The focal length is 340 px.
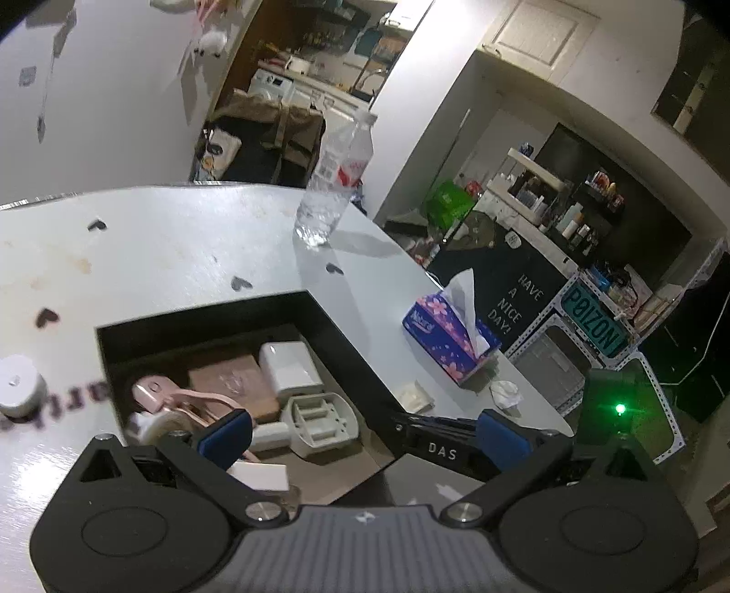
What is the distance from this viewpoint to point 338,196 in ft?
1.545

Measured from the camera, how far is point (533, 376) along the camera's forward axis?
141.3cm

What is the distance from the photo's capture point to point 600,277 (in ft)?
3.978

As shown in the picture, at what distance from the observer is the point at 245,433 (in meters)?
0.124

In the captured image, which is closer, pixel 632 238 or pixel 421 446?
pixel 421 446

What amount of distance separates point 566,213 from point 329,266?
50.84 inches

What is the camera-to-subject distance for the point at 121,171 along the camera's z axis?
79.2 centimetres

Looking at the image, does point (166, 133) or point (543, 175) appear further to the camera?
point (543, 175)

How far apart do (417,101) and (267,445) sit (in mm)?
1800

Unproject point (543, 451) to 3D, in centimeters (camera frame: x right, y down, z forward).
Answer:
(4.9, 3.2, 7.9)

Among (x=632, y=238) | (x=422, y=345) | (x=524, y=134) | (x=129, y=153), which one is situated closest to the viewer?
(x=422, y=345)

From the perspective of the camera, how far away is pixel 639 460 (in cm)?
6.7

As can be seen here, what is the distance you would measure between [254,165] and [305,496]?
110.3 centimetres

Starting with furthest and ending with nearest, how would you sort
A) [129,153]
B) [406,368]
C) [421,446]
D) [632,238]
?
[632,238]
[129,153]
[406,368]
[421,446]

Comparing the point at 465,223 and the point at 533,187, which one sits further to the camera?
the point at 465,223

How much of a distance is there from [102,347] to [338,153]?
1.256ft

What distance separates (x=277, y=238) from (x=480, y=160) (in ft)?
5.936

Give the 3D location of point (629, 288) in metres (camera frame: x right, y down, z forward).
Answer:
(1.236, -0.211, 1.228)

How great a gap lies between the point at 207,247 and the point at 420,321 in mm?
292

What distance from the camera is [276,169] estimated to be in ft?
3.573

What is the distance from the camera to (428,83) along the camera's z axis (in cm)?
138.2

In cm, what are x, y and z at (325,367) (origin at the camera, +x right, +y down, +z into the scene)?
(-3.6, 3.2, 31.3)

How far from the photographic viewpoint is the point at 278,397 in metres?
0.274
